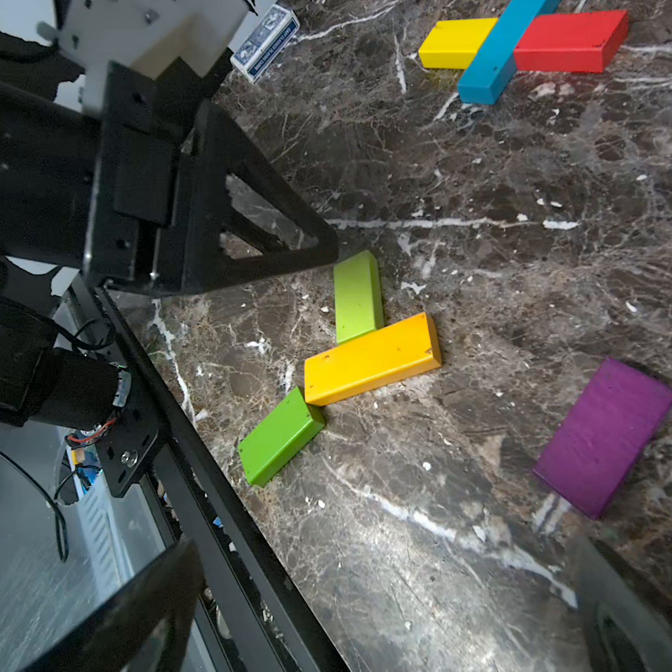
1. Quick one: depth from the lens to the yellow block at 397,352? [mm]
223
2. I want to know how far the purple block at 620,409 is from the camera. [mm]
159
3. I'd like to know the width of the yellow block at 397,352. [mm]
32
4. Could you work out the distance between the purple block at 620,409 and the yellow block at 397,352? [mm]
112
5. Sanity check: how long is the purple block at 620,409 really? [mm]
58
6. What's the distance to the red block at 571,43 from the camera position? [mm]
238
